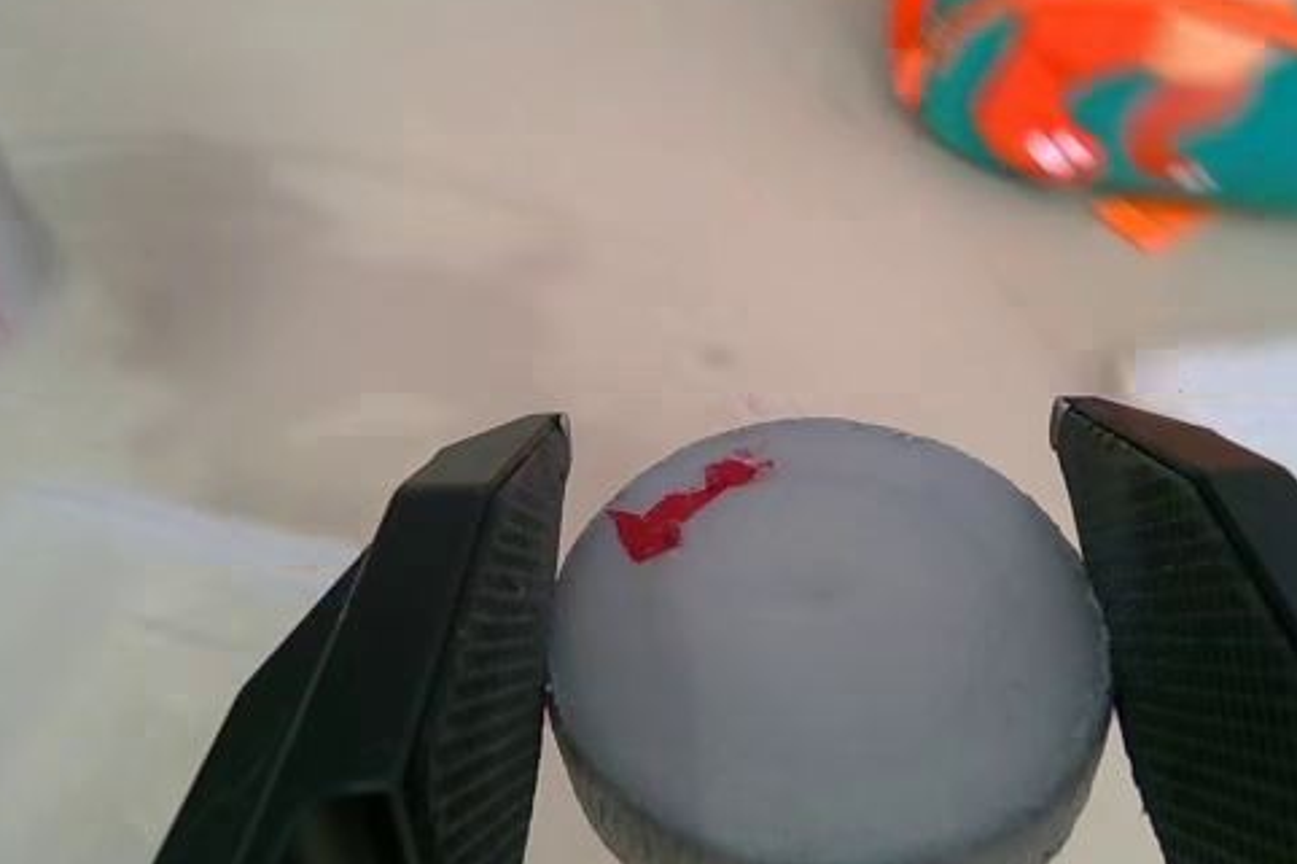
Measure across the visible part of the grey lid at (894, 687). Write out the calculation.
True size ≈ 4.4 cm
Edge pixels: (551, 663), (1112, 703)
Apparent size = √((1112 - 551)² + (703 - 663)²) = 562 px
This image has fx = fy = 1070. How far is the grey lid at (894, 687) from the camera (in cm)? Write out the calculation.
Distance = focal length × true size / apparent size = 1070 × 4.4 / 562 = 8.4 cm
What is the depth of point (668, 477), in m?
0.099
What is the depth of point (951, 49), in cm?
40.1
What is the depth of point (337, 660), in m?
0.063
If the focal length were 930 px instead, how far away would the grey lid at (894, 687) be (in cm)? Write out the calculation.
Distance = focal length × true size / apparent size = 930 × 4.4 / 562 = 7.3 cm
